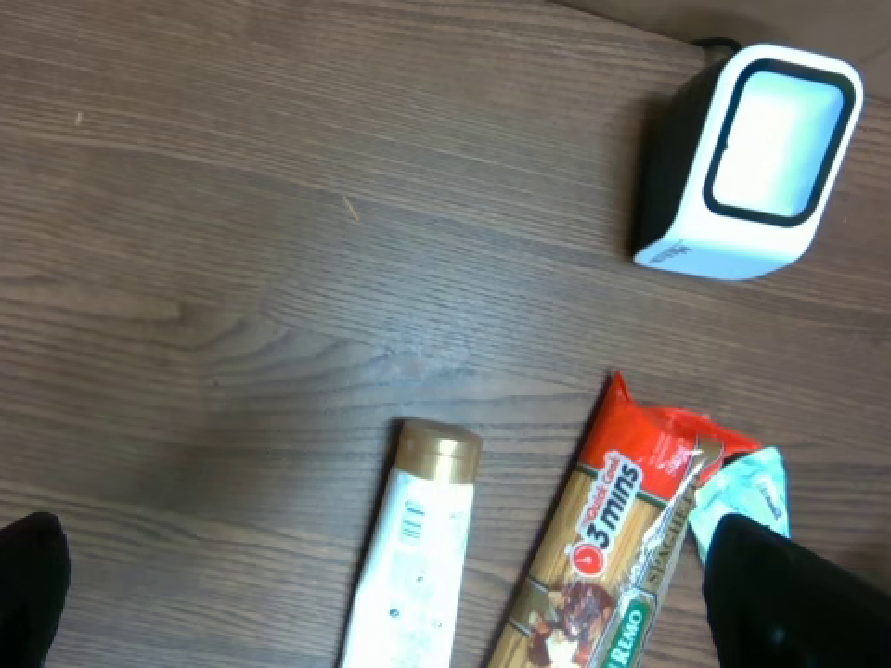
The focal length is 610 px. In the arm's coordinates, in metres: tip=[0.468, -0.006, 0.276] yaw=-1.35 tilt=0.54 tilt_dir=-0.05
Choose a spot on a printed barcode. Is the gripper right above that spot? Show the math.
Printed barcode: at (414, 511)
Where the gripper would land: (304, 418)
Error right in the image ~ 0.062 m
Error up in the image ~ -0.050 m
Image right, in the arm's axes = (cos(yaw), sin(yaw)) = (cos(-1.35), sin(-1.35)) = (0.219, -0.976)
Image up, in the arm's axes = (-sin(yaw), cos(yaw)) = (0.976, 0.219)
Move = error right * image right + error up * image up = 0.062 * (0.219, -0.976) + (-0.050) * (0.976, 0.219) = (-0.035, -0.071) m
New position = tip + move = (0.468, -0.006) + (-0.035, -0.071) = (0.433, -0.077) m
Distance to move = sqrt((-0.035)**2 + (-0.071)**2) = 0.079 m
Lined up (within 0.02 m)? 0.079 >= 0.02, so no
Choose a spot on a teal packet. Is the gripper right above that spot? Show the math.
Teal packet: at (743, 490)
Where the gripper would land: (304, 418)
Error right in the image ~ 0.275 m
Error up in the image ~ -0.044 m
Image right, in the arm's axes = (cos(yaw), sin(yaw)) = (cos(-1.35), sin(-1.35)) = (0.219, -0.976)
Image up, in the arm's axes = (-sin(yaw), cos(yaw)) = (0.976, 0.219)
Move = error right * image right + error up * image up = 0.275 * (0.219, -0.976) + (-0.044) * (0.976, 0.219) = (0.017, -0.278) m
New position = tip + move = (0.468, -0.006) + (0.017, -0.278) = (0.485, -0.284) m
Distance to move = sqrt(0.017**2 + (-0.278)**2) = 0.279 m
Lined up (within 0.02 m)? 0.279 >= 0.02, so no
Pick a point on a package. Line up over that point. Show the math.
Package: at (658, 448)
Where the gripper would land: (304, 418)
Error right in the image ~ 0.210 m
Error up in the image ~ -0.015 m
Image right, in the arm's axes = (cos(yaw), sin(yaw)) = (cos(-1.35), sin(-1.35)) = (0.219, -0.976)
Image up, in the arm's axes = (-sin(yaw), cos(yaw)) = (0.976, 0.219)
Move = error right * image right + error up * image up = 0.210 * (0.219, -0.976) + (-0.015) * (0.976, 0.219) = (0.031, -0.208) m
New position = tip + move = (0.468, -0.006) + (0.031, -0.208) = (0.499, -0.214) m
Distance to move = sqrt(0.031**2 + (-0.208)**2) = 0.210 m
Lined up before moving (within 0.02 m)? 0.210 >= 0.02, so no
